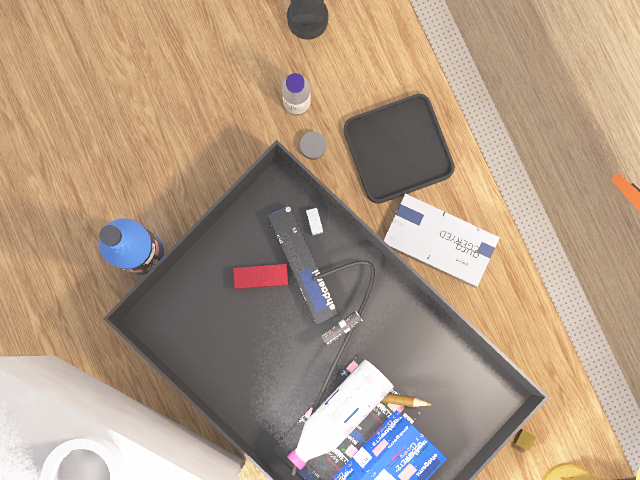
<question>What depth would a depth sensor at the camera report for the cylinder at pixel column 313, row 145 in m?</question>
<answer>Depth: 1.94 m.</answer>
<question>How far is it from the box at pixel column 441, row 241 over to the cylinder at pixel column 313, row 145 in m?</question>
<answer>Around 0.27 m, point to point.</answer>
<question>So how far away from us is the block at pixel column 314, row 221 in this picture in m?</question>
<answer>I'd estimate 1.92 m.</answer>
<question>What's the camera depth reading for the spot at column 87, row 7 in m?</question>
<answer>The spot at column 87, row 7 sits about 1.99 m away.</answer>
